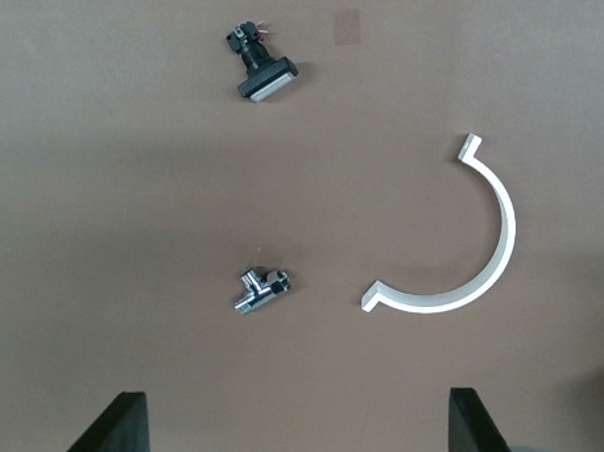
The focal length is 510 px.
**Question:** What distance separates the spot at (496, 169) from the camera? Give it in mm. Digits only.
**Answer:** 461

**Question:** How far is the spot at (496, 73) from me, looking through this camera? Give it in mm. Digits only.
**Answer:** 439

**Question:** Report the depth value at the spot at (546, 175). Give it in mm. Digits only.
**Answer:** 457

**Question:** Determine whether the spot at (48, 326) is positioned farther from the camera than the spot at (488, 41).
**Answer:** Yes.

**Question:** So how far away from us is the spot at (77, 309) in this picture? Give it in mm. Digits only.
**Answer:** 555

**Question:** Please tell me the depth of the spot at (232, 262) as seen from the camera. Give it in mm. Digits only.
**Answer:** 519

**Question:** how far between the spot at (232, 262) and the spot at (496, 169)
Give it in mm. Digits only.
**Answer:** 271

